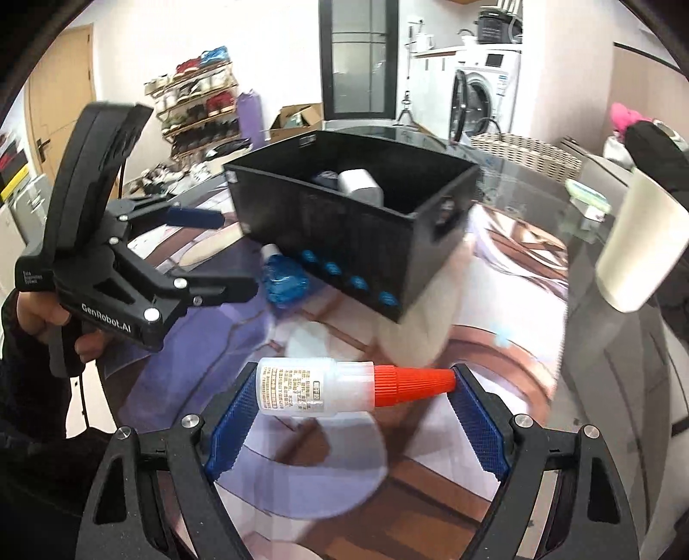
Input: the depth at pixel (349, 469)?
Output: 10.7 centimeters.
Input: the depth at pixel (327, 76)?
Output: 191.5 centimeters.
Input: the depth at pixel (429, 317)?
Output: 16.7 centimeters.
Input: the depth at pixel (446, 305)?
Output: 17.3 centimeters.
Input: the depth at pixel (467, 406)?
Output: 8.9 centimeters.
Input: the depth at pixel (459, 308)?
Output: 17.2 centimeters.
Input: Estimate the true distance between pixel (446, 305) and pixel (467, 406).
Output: 9.4 centimeters.
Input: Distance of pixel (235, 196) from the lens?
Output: 19.9 centimeters.
